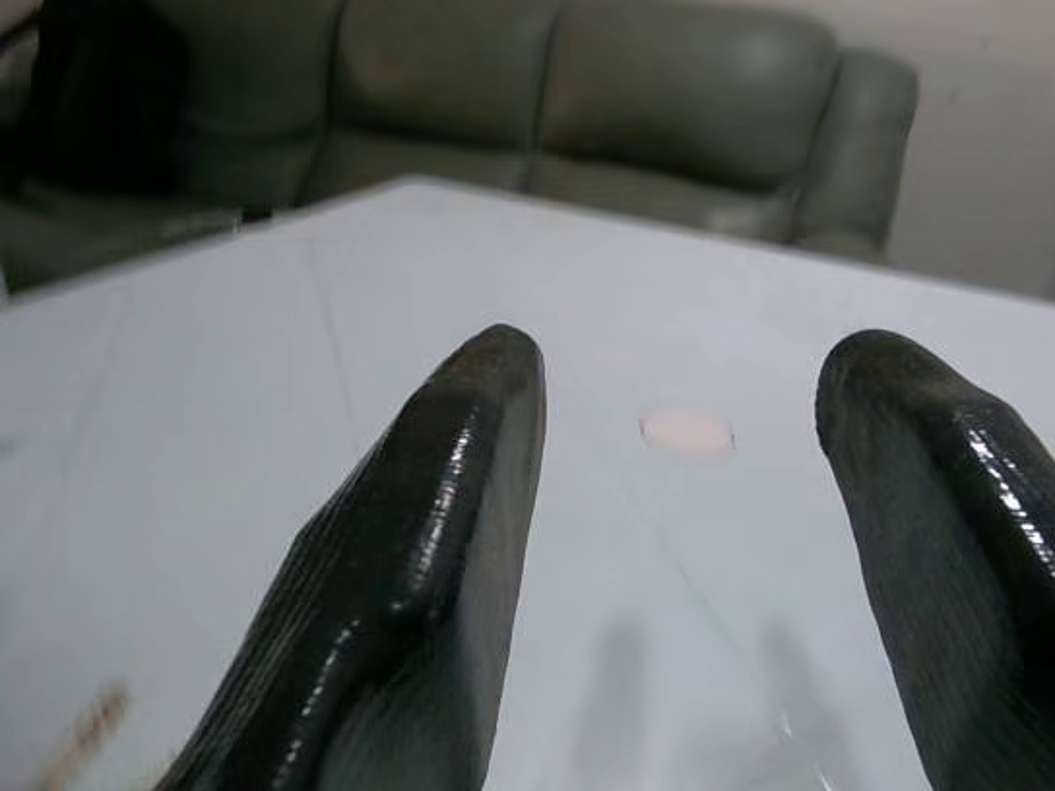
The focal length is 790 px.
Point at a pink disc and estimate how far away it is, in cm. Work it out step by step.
Position in the image: (683, 431)
Endpoints: (638, 427), (734, 439)
Size in the image = √((734 − 638)² + (439 − 427)²) = 97 px
True size ≈ 4.9 cm
Distance from the camera = focal length × true size / size in the image = 790 × 4.9 / 97 = 39.9 cm
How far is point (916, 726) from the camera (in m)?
0.07
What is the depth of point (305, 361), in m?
0.42
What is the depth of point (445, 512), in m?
0.06
